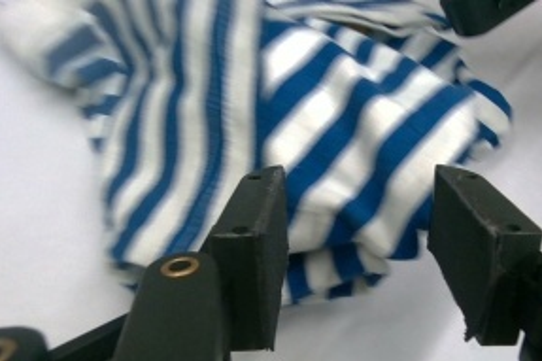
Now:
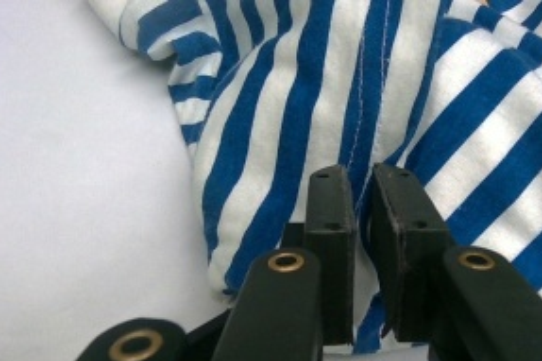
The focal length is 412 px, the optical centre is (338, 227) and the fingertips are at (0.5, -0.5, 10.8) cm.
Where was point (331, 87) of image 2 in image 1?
[193, 84]
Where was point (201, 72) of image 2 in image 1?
[104, 92]
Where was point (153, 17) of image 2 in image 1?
[60, 52]
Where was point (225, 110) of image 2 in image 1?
[125, 120]
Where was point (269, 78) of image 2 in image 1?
[153, 87]
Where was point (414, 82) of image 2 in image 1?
[250, 65]
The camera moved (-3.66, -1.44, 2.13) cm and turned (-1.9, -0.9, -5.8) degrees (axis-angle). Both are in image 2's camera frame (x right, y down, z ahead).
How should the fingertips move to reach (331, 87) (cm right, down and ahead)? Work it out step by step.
Match in image 1: (193, 84)
Lens distortion: small
With the camera's turn undone = (193, 84) rotated by (1.9, 0.9, 5.8) degrees = (214, 56)
Parallax in x = 214 - 331 = -117 px
Pixels from centre = 214 - 338 = -124 px
Depth = (focal length × move right - pixels from centre × move ahead) / parallax = (412 × (-3.66) - (-124) × 2.13) / (-117) = (-1507.92 - (-264.12)) / (-117) = -1243.8 / (-117) = 10.6 cm
Right of the camera = (x - centre x) × depth / focal length = (331 - 338) × 10.6 / 412 = -0.2 cm
Down from the camera = (y - centre y) × depth / focal length = (87 - 227) × 10.6 / 412 = -3.6 cm
From the fingertips = (right, down, depth) - fingertips = (-0.2, -3.6, 10.6) - (0.5, -0.5, 10.8) = (-0.7, -3.1, -0.2) cm
If I closed now, would that point be between the fingertips? no
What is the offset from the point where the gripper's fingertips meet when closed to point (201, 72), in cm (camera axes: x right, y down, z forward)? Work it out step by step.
Match in image 1: (104, 92)
Lens distortion: small
With the camera's turn undone = (104, 92) rotated by (1.9, 0.9, 5.8) degrees = (125, 55)
Parallax in x = 125 - 201 = -76 px
Pixels from centre = 125 - 338 = -213 px
Depth = (focal length × move right - pixels from centre × move ahead) / parallax = (412 × (-3.66) - (-213) × 2.13) / (-76) = (-1507.92 - (-453.69)) / (-76) = -1054.23 / (-76) = 13.9 cm
Right of the camera = (x - centre x) × depth / focal length = (201 - 338) × 13.9 / 412 = -4.6 cm
Down from the camera = (y - centre y) × depth / focal length = (72 - 227) × 13.9 / 412 = -5.2 cm
From the fingertips = (right, down, depth) - fingertips = (-4.6, -5.2, 13.9) - (0.5, -0.5, 10.8) = (-5.1, -4.7, 3.1) cm
If I closed now, would that point be between the fingertips? no
